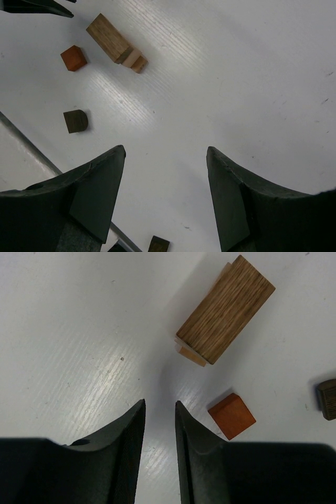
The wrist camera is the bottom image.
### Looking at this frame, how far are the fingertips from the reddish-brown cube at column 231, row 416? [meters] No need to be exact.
0.07

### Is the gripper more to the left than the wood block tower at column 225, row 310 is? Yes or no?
Yes.

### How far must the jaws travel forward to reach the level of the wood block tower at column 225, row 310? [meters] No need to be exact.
0.03

